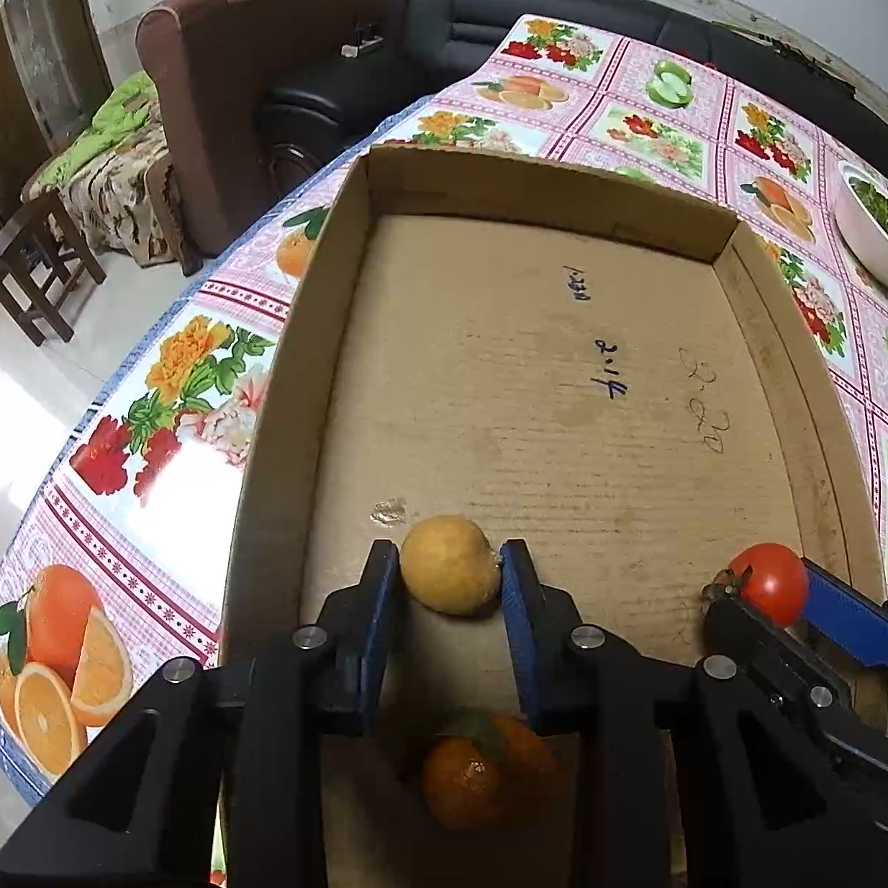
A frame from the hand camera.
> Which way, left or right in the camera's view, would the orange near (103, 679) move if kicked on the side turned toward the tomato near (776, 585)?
left
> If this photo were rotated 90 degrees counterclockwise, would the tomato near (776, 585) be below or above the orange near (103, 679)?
above
